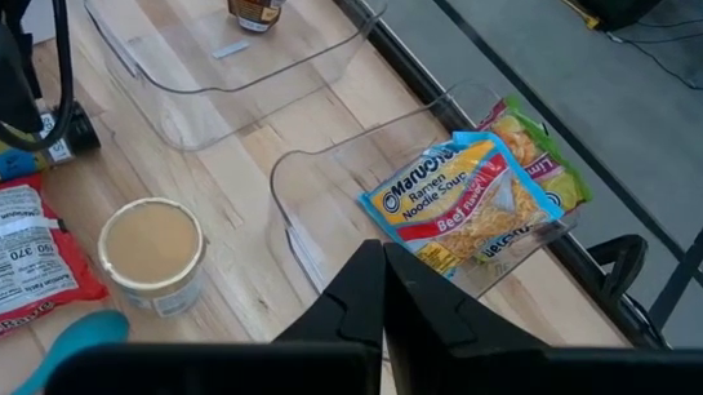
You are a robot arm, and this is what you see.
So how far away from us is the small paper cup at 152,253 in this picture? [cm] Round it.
25 centimeters

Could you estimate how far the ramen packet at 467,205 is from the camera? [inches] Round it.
14 inches

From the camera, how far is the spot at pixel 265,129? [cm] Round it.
44 centimeters

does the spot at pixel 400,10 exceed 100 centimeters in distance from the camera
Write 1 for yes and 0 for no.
1

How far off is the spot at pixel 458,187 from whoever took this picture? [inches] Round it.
14 inches

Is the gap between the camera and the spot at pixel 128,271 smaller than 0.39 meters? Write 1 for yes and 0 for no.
1

